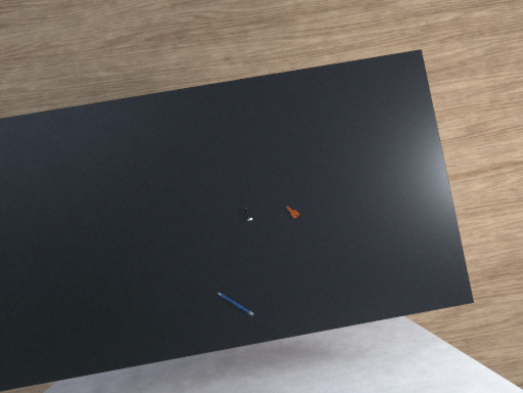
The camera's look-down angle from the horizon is 86°.
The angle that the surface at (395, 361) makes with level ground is 90°.
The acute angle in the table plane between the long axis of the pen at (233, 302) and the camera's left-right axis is 32°.
